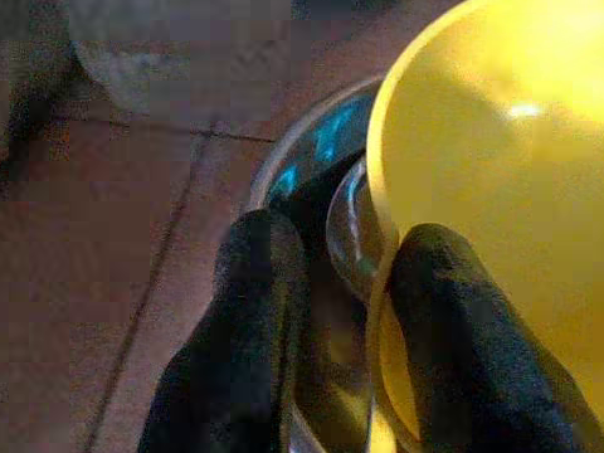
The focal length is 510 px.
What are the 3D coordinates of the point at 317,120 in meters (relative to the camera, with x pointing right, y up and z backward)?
(0.005, 0.036, -0.171)

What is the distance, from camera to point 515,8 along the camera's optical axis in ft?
0.447

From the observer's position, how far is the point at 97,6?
18.5 centimetres

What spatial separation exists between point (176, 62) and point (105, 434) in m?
0.136

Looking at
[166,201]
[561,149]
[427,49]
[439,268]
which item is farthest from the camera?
[166,201]

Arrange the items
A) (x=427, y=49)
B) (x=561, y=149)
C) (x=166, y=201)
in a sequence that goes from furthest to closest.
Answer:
(x=166, y=201) > (x=561, y=149) > (x=427, y=49)

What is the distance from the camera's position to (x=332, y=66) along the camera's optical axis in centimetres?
21.7

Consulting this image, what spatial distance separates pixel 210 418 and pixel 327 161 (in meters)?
0.127

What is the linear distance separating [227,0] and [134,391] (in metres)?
0.147

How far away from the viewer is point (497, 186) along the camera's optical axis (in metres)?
0.150

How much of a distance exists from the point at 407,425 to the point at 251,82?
15.6 cm

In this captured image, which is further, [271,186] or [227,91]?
[227,91]

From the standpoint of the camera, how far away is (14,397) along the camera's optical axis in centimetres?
13.9

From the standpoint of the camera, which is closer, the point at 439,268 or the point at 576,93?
the point at 439,268

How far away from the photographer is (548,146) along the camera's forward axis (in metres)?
0.152

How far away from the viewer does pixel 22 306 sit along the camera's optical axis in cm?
15.5

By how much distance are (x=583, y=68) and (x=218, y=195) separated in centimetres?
12.4

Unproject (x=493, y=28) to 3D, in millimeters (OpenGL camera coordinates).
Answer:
(53, 55, -138)

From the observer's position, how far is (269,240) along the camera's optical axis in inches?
3.43

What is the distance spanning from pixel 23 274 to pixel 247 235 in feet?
0.348

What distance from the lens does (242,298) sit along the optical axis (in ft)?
0.233

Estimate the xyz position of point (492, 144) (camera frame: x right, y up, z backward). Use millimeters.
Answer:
(58, 25, -151)

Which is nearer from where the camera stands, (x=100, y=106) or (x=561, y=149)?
(x=561, y=149)
